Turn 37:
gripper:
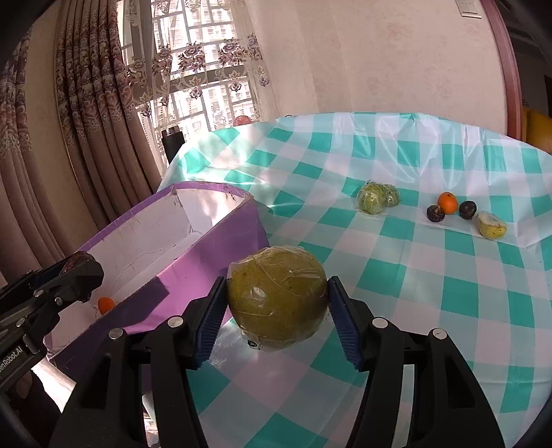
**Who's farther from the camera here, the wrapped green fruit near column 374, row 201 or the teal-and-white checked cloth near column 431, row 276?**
The wrapped green fruit.

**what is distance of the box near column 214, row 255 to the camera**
19.7 centimeters.

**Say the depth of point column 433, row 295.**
19.7 centimeters.

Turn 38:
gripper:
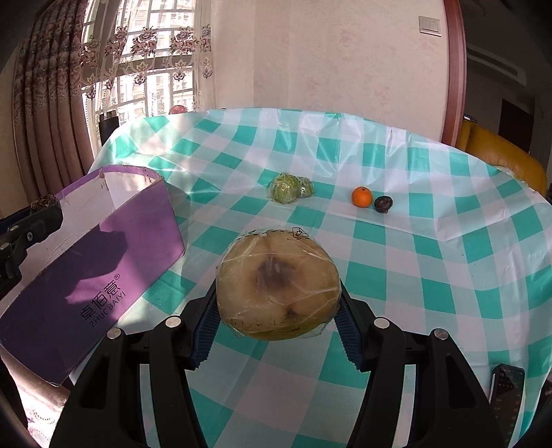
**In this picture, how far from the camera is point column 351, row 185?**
45.6 centimeters.

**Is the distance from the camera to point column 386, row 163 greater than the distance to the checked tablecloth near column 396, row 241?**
Yes.

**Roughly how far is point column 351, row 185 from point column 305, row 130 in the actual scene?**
17.4 centimeters.

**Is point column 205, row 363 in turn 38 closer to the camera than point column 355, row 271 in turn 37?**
Yes.

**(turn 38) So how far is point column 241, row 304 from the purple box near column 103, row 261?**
17.4 centimeters.

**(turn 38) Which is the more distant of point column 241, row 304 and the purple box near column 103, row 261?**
The purple box near column 103, row 261.

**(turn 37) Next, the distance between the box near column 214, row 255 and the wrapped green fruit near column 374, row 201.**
28.4 centimeters.

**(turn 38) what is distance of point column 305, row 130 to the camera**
47.2 centimeters.

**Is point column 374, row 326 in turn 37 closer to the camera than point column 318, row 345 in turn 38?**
Yes.

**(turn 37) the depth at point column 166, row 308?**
16.3 centimeters.

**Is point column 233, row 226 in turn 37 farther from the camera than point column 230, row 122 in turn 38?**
No.

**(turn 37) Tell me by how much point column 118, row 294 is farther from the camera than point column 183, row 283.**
14.0 centimeters.

